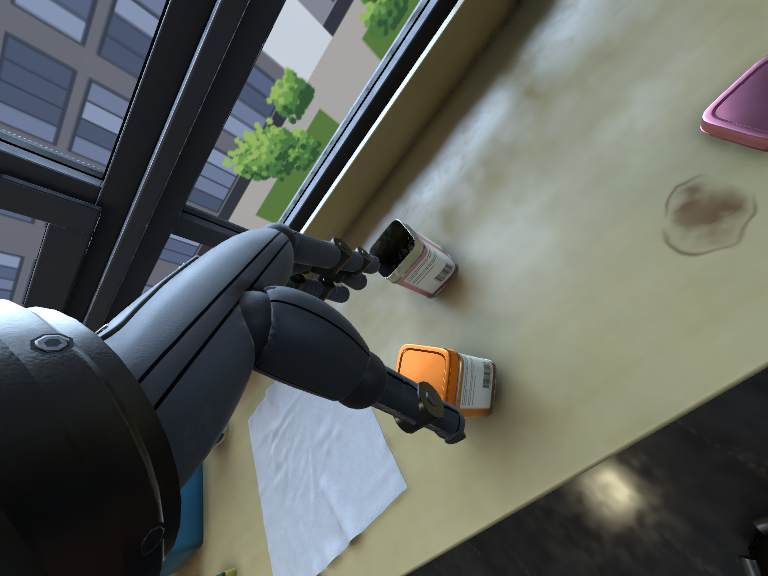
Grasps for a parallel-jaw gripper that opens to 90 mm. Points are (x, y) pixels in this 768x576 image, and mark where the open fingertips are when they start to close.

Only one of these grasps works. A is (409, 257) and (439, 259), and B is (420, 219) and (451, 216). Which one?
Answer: A

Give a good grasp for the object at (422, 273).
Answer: [[396, 289], [429, 238]]

